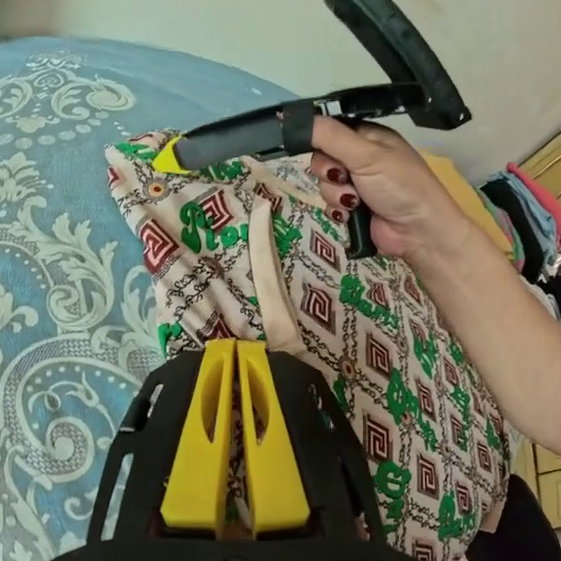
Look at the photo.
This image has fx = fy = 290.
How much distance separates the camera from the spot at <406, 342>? Looks like 45.9 cm.
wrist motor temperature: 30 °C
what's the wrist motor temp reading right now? 30 °C
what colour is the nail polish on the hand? dark red
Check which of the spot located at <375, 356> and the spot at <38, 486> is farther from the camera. I think the spot located at <375, 356>.
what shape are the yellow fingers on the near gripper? They're long wedges that get narrower toward the tips.
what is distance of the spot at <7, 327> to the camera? Its depth is about 16.2 cm.
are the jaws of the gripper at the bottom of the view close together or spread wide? They're close together, with only a narrow gap between them.
